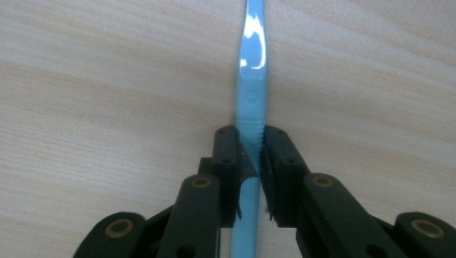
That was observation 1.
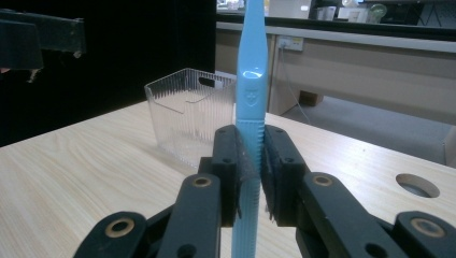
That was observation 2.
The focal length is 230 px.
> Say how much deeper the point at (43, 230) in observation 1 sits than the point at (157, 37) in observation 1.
3.3 cm
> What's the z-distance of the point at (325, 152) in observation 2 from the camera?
39.1 cm
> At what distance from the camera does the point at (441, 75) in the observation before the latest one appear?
10.8 cm
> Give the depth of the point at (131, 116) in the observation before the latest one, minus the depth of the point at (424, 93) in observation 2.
-110.6 cm
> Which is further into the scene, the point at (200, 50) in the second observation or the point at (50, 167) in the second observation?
the point at (200, 50) in the second observation
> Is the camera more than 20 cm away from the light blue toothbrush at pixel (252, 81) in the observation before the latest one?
nope
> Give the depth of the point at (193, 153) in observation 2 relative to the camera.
33.8 cm
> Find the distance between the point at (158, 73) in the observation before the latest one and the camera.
11.2 cm
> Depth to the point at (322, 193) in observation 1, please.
6.2 cm
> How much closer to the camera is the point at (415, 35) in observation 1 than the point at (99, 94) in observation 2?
80.5 cm
